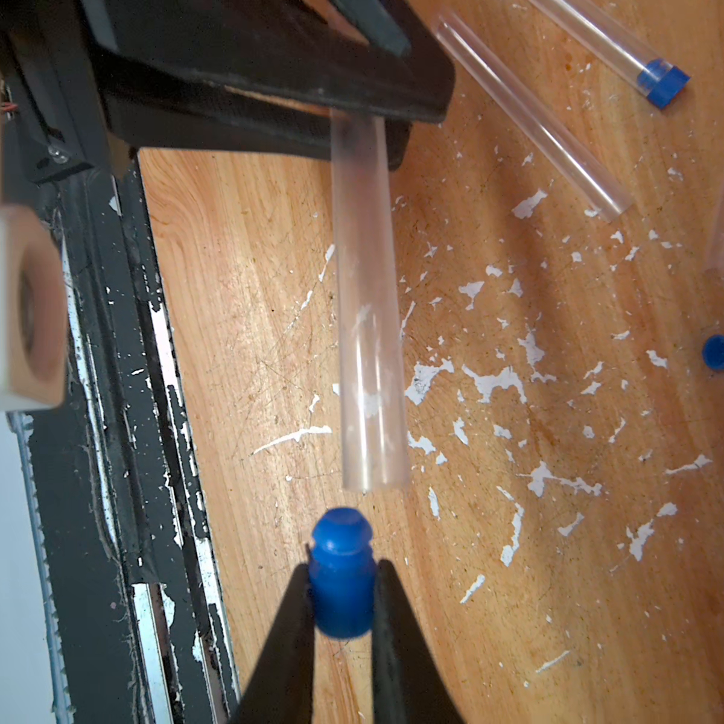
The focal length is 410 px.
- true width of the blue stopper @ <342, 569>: 14 millimeters
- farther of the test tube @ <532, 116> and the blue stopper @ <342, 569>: the test tube
